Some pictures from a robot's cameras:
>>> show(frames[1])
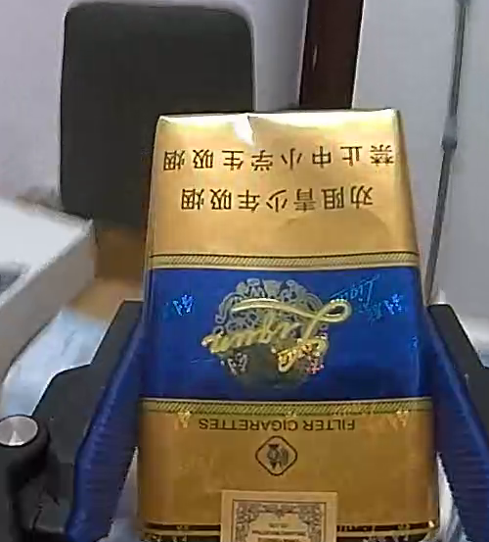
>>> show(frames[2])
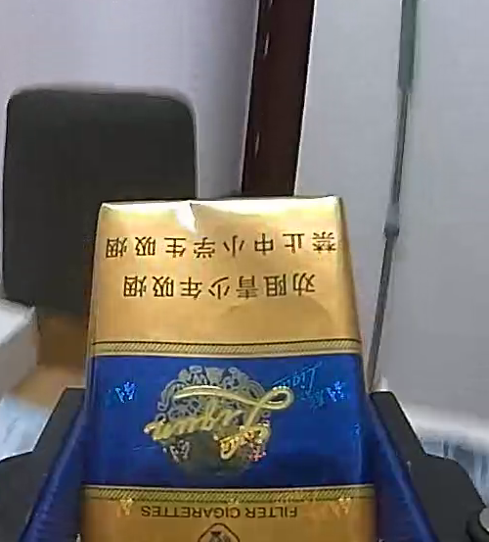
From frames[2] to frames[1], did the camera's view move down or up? down
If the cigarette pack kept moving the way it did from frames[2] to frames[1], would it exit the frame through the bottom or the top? the top
